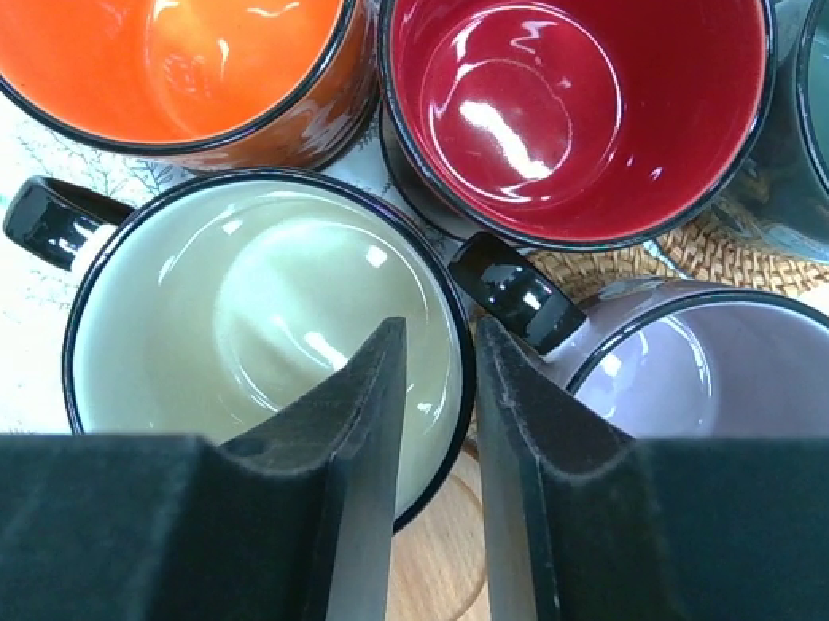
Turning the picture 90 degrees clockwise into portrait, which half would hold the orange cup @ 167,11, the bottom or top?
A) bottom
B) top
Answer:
B) top
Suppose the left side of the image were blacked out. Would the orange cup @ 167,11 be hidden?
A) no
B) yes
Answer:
B) yes
